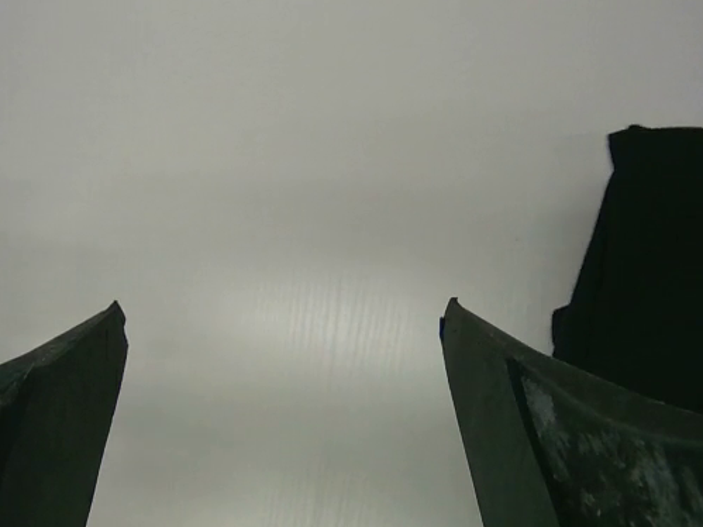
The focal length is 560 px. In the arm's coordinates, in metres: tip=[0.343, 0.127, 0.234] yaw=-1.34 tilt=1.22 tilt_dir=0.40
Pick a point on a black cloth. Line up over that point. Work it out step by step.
Black cloth: pixel (657, 320)
Spot straight below the gripper: (444, 378)
Gap right in the image ≈ 0.110 m
Gap up in the image ≈ 0.019 m
Image right, in the arm's axes = (cos(yaw), sin(yaw)) = (cos(-1.34), sin(-1.34)) = (0.229, -0.973)
Image up, in the arm's axes = (-sin(yaw), cos(yaw)) = (0.973, 0.229)
Move = gap right × image right + gap up × image up = 0.110 × (0.229, -0.973) + 0.019 × (0.973, 0.229) = (0.044, -0.103) m
Goal = tip + move = (0.343, 0.127) + (0.044, -0.103) = (0.387, 0.024) m
Length of the move = √(0.044² + (-0.103)²) = 0.112 m
Lined up before the move (within 0.02 m)? 0.112 ≥ 0.02, so no
